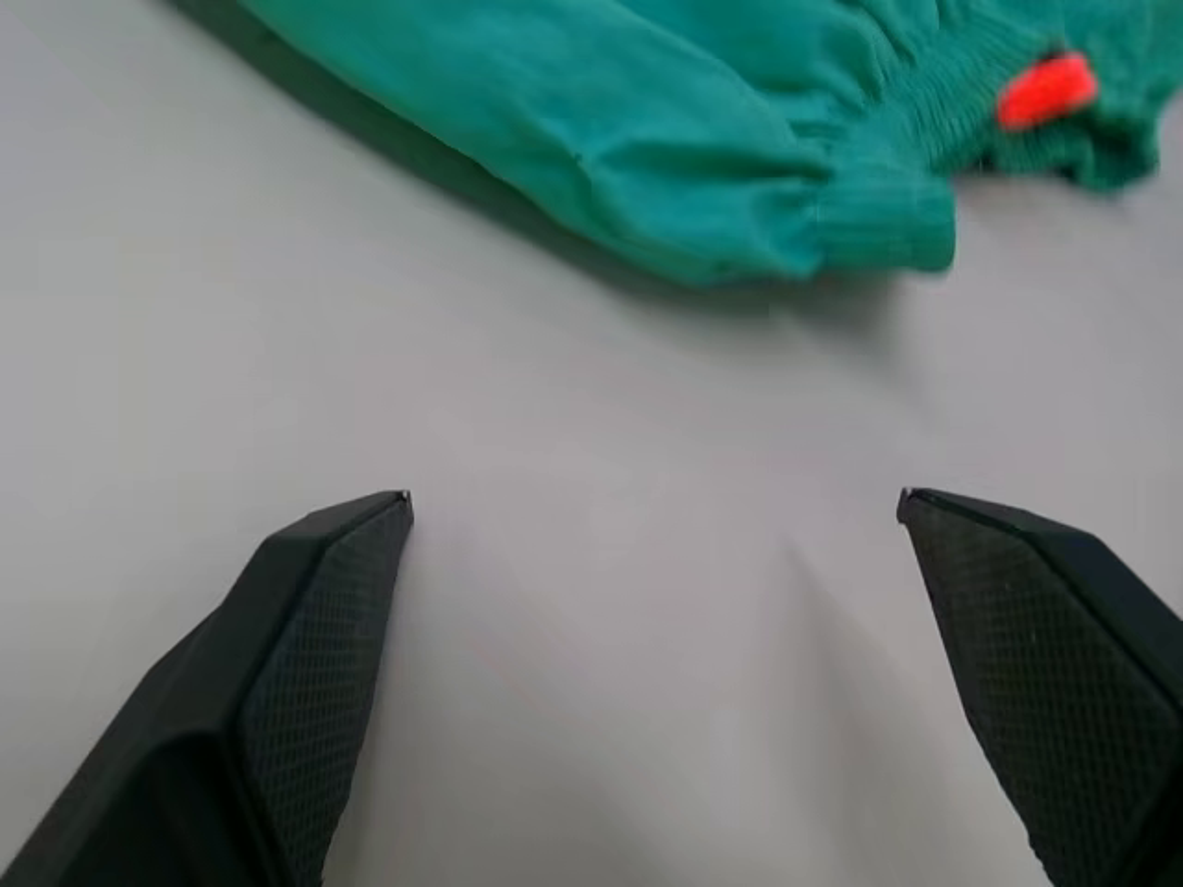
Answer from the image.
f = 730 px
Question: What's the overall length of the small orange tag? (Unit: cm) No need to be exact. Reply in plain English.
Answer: The actual length of the small orange tag is close to 3 centimeters.

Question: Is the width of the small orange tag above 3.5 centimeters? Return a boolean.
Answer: False

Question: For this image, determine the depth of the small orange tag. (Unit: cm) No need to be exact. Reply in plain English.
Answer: The range from the camera to the small orange tag is 19 centimeters.

